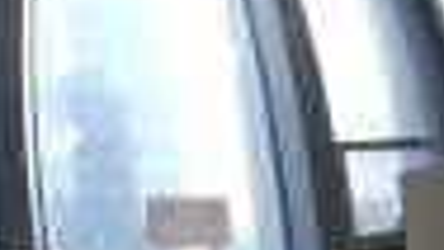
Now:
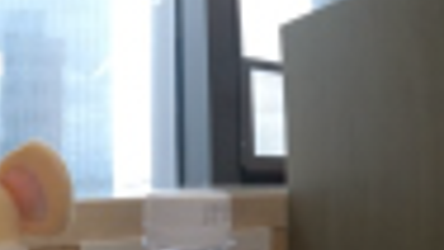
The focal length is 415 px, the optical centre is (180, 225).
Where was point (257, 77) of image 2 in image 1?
[351, 159]
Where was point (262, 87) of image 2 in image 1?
[356, 167]
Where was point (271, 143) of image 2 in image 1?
[371, 223]
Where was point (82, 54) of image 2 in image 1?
[184, 157]
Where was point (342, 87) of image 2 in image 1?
out of view
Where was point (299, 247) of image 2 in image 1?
out of view
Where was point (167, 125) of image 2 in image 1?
[271, 214]
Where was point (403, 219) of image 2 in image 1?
out of view
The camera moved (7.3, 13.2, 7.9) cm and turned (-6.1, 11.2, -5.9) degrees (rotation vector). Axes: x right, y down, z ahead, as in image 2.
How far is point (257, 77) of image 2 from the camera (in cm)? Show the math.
Match in image 1: (351, 159)
Lens distortion: too large to triangulate
Estimated depth ≈ 107.4 cm
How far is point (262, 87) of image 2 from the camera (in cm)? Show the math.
Match in image 1: (356, 167)
Lens distortion: too large to triangulate
Estimated depth ≈ 108.7 cm
